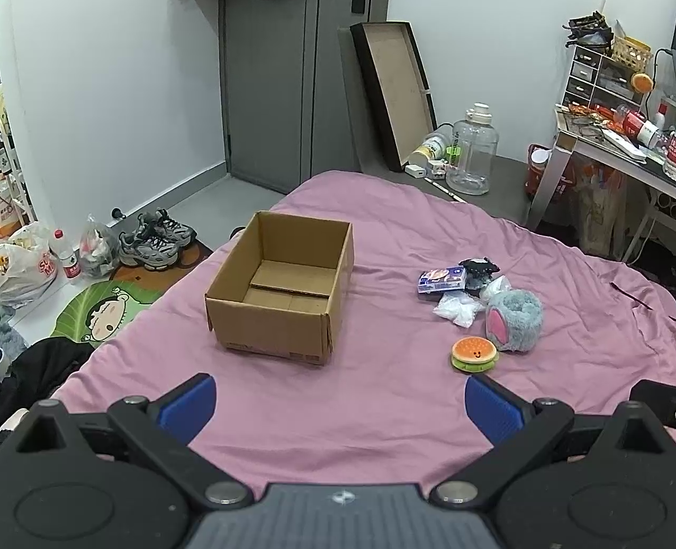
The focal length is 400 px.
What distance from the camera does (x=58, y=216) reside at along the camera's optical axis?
1174 mm

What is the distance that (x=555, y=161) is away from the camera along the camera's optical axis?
0.725 m

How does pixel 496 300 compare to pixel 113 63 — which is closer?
pixel 496 300

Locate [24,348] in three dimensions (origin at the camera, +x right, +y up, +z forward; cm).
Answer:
(-102.6, -23.4, 97.1)

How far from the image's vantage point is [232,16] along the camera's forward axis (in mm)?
1388

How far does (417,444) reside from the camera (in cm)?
40.1

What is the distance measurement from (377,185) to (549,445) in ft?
2.701

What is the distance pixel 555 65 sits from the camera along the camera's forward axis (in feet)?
3.033

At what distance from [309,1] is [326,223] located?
1117 mm

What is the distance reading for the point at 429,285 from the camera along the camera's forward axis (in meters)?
0.590

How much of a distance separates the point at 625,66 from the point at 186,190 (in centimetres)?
174.5

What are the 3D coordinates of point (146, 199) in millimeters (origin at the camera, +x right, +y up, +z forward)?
(-818, 324, 1525)

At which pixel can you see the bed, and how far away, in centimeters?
(399, 433), 41.7 centimeters

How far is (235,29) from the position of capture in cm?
142.5

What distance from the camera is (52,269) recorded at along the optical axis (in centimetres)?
121.5

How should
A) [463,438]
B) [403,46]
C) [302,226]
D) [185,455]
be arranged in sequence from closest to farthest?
1. [185,455]
2. [463,438]
3. [302,226]
4. [403,46]

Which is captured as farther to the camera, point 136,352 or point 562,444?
point 136,352

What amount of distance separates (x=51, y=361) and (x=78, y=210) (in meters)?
0.617
